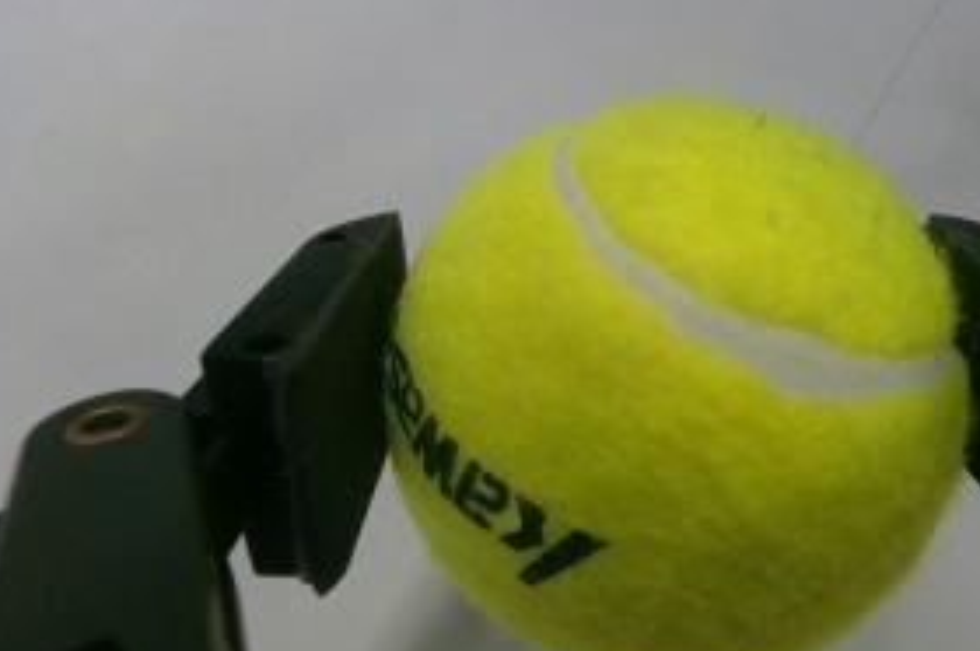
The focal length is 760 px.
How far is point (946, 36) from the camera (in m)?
0.258
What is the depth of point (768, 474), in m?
0.068
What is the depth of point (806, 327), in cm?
7.1
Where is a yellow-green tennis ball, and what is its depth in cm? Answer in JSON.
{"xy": [677, 376], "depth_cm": 6.8}
